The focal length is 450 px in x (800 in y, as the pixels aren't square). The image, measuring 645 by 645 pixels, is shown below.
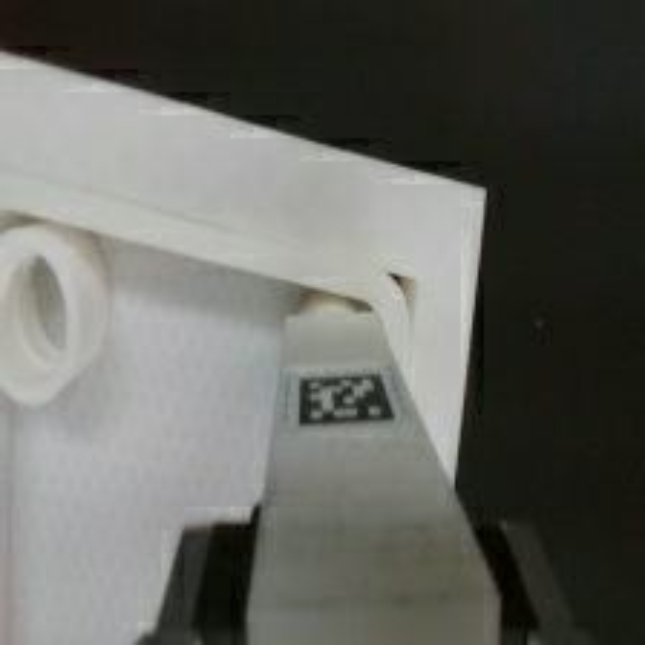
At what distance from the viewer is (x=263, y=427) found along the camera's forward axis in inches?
7.29

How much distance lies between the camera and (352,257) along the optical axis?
0.155 metres

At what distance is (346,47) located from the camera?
0.576ft

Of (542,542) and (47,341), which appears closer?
(47,341)

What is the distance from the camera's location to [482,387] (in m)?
0.191

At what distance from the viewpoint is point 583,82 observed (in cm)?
18.1

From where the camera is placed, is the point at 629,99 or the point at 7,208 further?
the point at 629,99

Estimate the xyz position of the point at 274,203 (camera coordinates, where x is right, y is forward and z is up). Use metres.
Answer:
(-0.017, 0.152, 0.022)

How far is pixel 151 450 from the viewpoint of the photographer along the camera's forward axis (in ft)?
0.603

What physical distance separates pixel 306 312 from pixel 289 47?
0.058 m

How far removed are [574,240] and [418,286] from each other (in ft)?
0.250

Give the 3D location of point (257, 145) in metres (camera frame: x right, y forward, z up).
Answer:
(-0.023, 0.150, 0.032)

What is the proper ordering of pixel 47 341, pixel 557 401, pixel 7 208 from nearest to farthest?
1. pixel 7 208
2. pixel 47 341
3. pixel 557 401

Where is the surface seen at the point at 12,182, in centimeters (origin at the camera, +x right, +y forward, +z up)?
(-10.2, 14.7, 2.4)

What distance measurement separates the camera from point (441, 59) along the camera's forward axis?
17.8cm

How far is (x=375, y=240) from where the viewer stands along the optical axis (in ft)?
0.509

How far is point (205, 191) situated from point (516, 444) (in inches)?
5.47

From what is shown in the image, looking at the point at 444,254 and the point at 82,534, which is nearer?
the point at 444,254

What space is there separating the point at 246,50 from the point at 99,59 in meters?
0.055

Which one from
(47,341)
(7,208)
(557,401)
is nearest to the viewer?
(7,208)

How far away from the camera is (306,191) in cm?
15.2

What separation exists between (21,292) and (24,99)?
37 millimetres

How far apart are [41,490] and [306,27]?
0.484 ft
